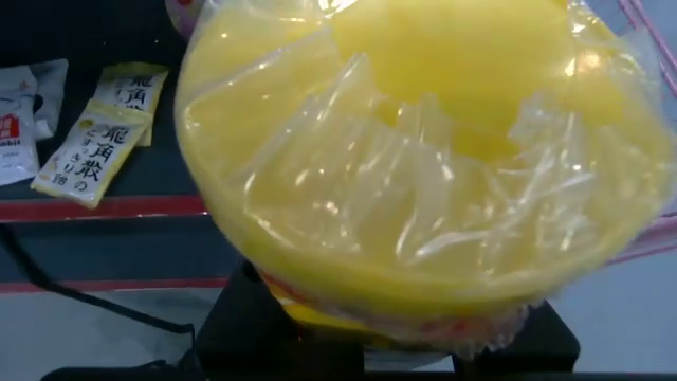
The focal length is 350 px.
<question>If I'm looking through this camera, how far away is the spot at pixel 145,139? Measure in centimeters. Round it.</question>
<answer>62 centimeters</answer>
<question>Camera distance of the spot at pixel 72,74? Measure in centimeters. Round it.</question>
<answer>70 centimeters</answer>
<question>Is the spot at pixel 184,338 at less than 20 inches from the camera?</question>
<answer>no</answer>
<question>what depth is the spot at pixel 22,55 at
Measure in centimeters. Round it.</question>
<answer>68 centimeters</answer>
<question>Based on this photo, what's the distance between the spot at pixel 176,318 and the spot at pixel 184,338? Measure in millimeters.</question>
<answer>59 millimeters</answer>
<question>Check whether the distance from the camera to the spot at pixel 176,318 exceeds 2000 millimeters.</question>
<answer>no</answer>
